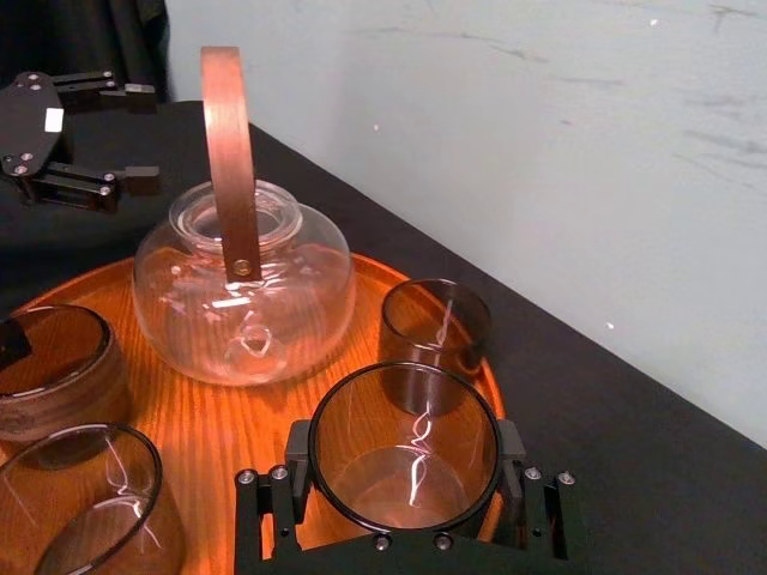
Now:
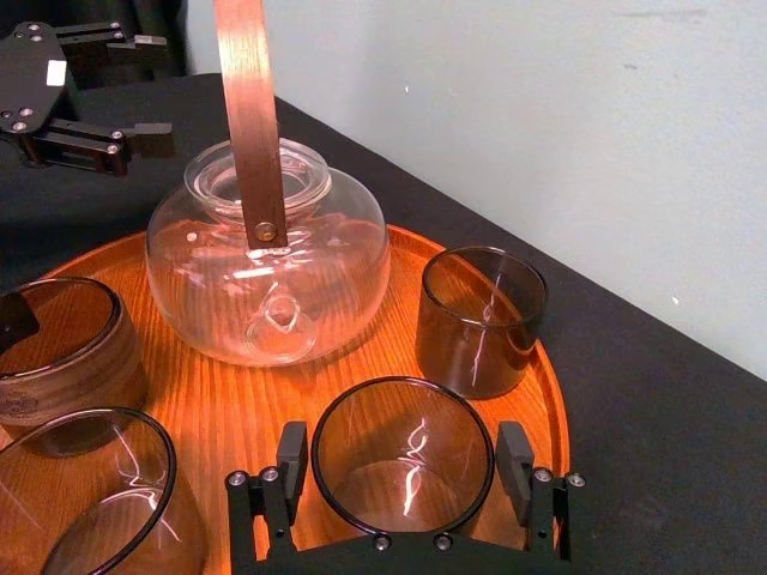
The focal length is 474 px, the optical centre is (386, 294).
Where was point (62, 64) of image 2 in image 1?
[60, 111]
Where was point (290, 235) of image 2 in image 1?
[265, 267]
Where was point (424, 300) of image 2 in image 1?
[384, 326]
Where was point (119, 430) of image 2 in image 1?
[110, 443]
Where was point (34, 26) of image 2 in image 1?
[33, 76]
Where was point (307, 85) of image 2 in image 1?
[283, 117]
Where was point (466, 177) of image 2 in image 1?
[429, 210]
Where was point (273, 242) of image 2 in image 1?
[249, 277]
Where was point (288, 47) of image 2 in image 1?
[265, 81]
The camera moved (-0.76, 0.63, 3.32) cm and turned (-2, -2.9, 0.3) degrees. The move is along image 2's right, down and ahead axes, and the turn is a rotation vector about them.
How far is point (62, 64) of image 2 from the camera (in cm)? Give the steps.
Match in image 1: (60, 111)
Lens distortion: small
Without the rotation = (60, 111) rotated by (2, 2.9, -0.3) degrees = (89, 100)
Parallax in y = 100 − 64 = 36 px
Pixels from centre = 100 − 294 = -194 px
Depth = (focal length × move down − pixels from centre × move ahead) / parallax = (474 × 0.63 − (-194) × 3.32) / 36 = (298.62 − (-644.08)) / 36 = 942.7 / 36 = 26.2 cm
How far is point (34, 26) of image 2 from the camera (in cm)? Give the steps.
Match in image 1: (33, 76)
Lens distortion: small
Without the rotation = (33, 76) rotated by (2, 2.9, -0.3) degrees = (62, 66)
Parallax in y = 66 − 26 = 40 px
Pixels from centre = 66 − 294 = -228 px
Depth = (focal length × move down − pixels from centre × move ahead) / parallax = (474 × 0.63 − (-228) × 3.32) / 40 = (298.62 − (-756.96)) / 40 = 1055.58 / 40 = 26.4 cm
